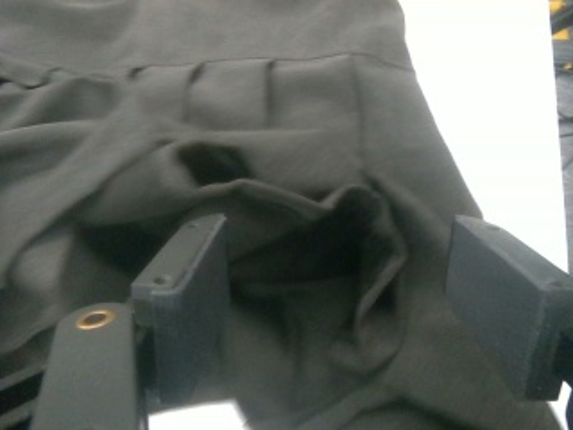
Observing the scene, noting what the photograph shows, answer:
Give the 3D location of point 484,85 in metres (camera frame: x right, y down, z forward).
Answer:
(0.141, -0.093, 0.270)

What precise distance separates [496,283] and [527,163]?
0.635 ft

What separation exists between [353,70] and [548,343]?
0.635ft

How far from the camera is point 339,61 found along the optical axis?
0.762 ft

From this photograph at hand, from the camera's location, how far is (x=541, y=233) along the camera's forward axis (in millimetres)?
215

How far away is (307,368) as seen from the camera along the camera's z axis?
0.608ft

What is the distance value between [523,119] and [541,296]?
9.01 inches

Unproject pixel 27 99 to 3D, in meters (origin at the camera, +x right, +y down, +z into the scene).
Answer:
(-0.152, -0.068, 0.234)

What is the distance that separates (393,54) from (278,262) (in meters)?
0.15

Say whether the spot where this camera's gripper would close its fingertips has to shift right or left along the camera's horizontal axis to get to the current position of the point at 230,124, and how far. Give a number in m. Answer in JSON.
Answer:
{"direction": "left", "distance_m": 0.046}

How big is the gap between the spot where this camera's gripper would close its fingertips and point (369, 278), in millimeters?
94

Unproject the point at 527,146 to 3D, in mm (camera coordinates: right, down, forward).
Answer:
(154, -44, 242)

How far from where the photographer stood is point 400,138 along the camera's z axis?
21.4 cm

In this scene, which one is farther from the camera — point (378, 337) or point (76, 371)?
point (378, 337)

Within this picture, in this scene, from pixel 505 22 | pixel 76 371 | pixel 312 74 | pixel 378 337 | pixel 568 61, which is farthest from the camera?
pixel 568 61

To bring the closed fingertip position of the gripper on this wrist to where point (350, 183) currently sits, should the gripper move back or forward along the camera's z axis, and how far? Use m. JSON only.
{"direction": "forward", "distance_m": 0.086}

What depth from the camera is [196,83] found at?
238mm

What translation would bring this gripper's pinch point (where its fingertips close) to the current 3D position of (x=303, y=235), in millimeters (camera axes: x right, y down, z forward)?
(-5, 4, 84)

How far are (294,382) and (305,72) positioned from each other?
0.565 ft

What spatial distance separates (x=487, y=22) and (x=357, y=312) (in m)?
0.26

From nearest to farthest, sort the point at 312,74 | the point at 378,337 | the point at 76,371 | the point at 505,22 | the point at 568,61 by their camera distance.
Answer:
1. the point at 76,371
2. the point at 378,337
3. the point at 312,74
4. the point at 505,22
5. the point at 568,61

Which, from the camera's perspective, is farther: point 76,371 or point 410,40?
point 410,40

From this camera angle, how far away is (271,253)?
198mm

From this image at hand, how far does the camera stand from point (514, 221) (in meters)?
0.22

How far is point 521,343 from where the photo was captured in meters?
0.07

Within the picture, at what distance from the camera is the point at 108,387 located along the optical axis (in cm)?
5.3

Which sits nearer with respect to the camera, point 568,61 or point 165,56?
point 165,56
